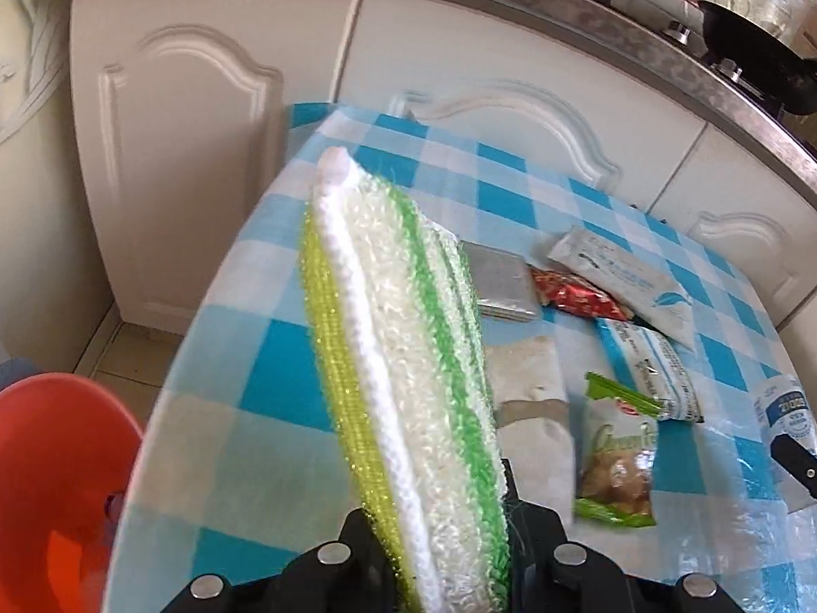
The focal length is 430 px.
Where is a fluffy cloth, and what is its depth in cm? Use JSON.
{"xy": [411, 427], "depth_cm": 7.8}
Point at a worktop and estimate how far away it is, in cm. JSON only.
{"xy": [252, 413], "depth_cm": 17.5}
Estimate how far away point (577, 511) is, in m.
0.194
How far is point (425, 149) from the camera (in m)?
0.377
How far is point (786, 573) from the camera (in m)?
0.225
